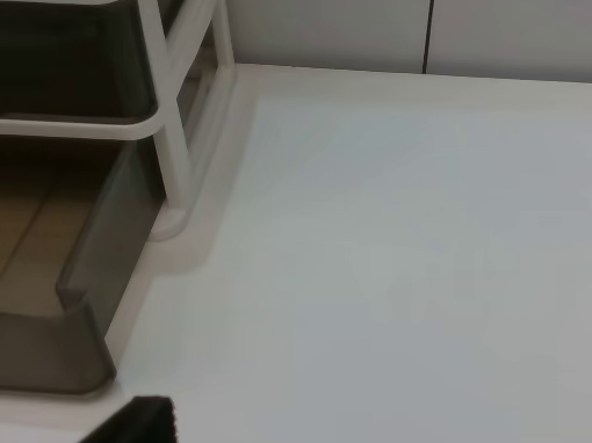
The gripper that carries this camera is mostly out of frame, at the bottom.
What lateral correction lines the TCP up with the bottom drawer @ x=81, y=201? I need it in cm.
19.7cm left.
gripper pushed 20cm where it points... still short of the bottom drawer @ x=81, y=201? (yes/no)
Yes.
